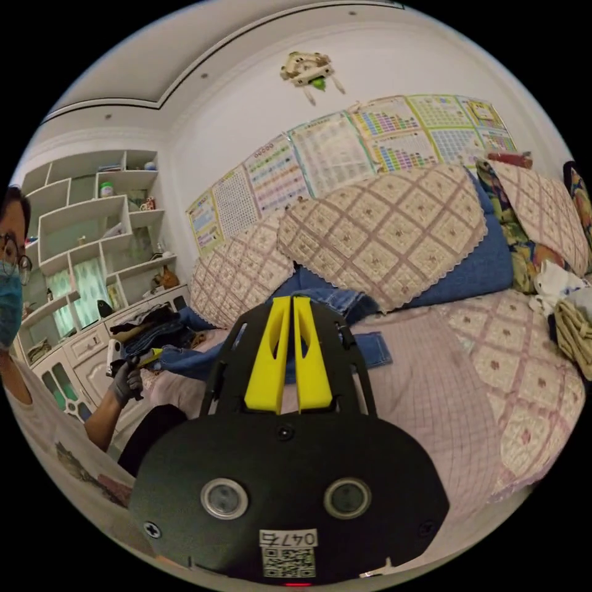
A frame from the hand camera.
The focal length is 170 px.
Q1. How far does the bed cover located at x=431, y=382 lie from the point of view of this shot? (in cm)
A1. around 36.4 cm

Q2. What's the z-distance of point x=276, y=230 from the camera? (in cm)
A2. around 108.5 cm

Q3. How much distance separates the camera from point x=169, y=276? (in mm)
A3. around 1911 mm

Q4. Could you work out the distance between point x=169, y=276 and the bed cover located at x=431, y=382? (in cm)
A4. around 264.3 cm

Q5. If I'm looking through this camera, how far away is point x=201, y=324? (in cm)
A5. around 138.1 cm

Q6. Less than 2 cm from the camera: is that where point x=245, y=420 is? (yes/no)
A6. no

